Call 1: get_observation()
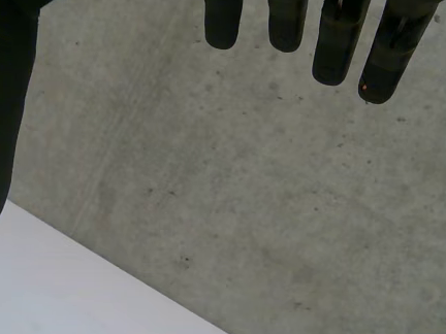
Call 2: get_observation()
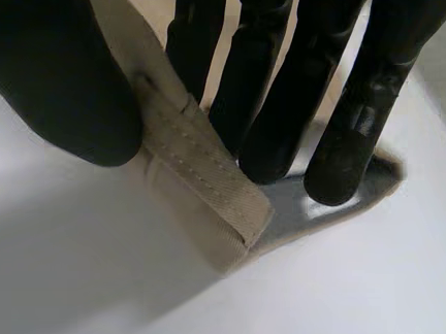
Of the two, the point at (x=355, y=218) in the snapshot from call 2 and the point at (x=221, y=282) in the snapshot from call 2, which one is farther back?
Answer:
the point at (x=355, y=218) in the snapshot from call 2
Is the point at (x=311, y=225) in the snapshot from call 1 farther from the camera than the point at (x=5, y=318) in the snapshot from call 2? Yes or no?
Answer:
yes
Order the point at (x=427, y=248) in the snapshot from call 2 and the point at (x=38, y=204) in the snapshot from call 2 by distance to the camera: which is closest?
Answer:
the point at (x=38, y=204) in the snapshot from call 2
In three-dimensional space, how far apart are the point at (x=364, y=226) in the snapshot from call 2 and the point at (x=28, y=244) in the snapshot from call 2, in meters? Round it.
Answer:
0.27 meters
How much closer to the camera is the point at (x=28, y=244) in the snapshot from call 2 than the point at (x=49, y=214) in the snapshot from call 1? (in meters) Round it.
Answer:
0.56 meters
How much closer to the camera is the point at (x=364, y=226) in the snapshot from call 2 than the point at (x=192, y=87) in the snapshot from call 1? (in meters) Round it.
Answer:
0.34 meters
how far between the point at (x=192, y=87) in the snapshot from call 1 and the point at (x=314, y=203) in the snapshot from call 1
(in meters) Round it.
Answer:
0.28 meters
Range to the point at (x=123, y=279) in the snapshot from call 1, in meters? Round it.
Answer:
0.68 meters
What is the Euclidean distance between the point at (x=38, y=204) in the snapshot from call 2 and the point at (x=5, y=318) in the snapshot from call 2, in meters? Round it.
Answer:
0.05 meters
